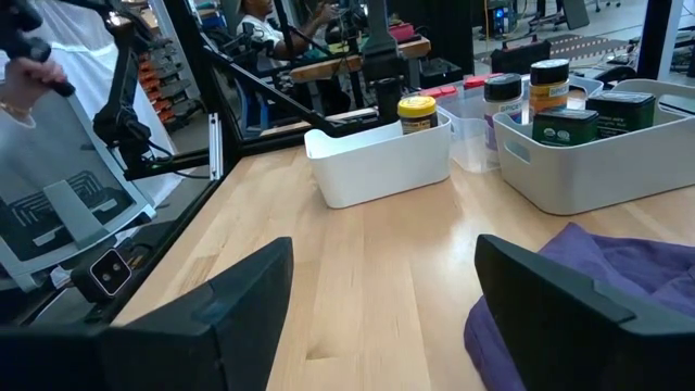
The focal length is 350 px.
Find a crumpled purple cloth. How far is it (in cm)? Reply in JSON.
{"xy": [644, 265], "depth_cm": 28.2}
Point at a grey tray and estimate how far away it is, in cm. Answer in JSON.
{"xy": [592, 163], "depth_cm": 33.5}
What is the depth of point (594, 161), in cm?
33.4
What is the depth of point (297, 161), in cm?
70.8
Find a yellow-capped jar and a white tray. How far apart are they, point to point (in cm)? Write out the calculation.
Yellow-capped jar: at (417, 113), depth ≈ 45.0 cm
White tray: at (380, 165), depth ≈ 46.4 cm
Offset in the image plane ≈ 8.0 cm
Depth offset = 46.4 - 45.0 = 1.4 cm
Straight-line distance = sqrt(offset in the image plane^2 + depth offset^2) = sqrt(8.0^2 + 1.4^2) = 8.1 cm
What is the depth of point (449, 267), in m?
0.34
